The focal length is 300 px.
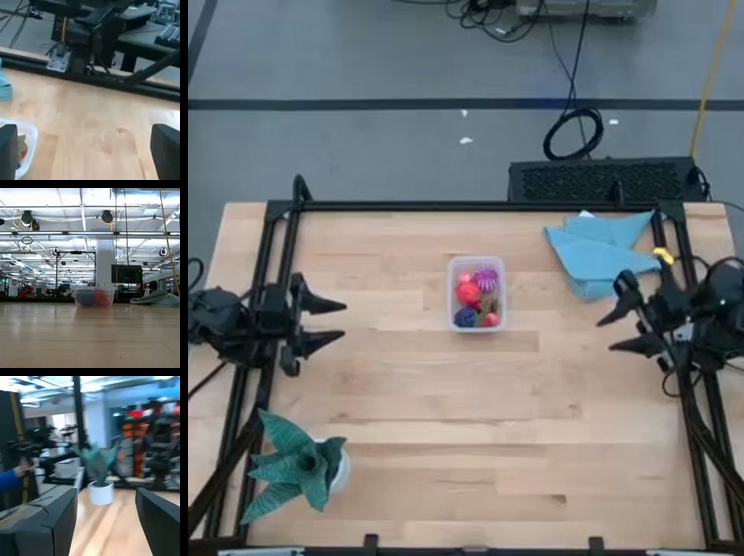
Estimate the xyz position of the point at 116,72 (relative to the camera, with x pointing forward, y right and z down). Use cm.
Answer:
(92.6, 7.8, -5.5)

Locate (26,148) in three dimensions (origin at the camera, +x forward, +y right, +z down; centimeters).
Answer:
(39.1, -8.6, 7.8)

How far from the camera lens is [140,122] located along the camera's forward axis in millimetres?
646

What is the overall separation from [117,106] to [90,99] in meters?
0.066

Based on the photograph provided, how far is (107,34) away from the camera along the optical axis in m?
1.124

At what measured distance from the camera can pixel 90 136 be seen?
54.8 cm

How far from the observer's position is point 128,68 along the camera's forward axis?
123.4cm

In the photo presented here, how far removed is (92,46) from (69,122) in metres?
0.267

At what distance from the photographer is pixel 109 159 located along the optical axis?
1.624 ft

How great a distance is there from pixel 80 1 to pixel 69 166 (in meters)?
0.297

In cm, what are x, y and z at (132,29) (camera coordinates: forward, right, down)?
(129.3, 17.9, -25.7)

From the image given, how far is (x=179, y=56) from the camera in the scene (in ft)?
2.623

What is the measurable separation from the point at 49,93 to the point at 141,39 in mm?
592

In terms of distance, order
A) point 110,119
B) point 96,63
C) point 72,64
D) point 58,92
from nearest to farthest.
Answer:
point 110,119 < point 58,92 < point 72,64 < point 96,63

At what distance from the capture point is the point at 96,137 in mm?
548

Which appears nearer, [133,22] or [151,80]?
[151,80]

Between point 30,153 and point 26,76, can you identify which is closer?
point 30,153

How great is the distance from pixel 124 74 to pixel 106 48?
23.8cm

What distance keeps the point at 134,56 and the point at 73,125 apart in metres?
0.693

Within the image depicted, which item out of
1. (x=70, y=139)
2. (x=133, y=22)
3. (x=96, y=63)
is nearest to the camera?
(x=70, y=139)

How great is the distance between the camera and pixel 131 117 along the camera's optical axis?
0.657m

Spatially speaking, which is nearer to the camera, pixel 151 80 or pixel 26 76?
pixel 26 76

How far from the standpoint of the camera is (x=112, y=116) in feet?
2.117
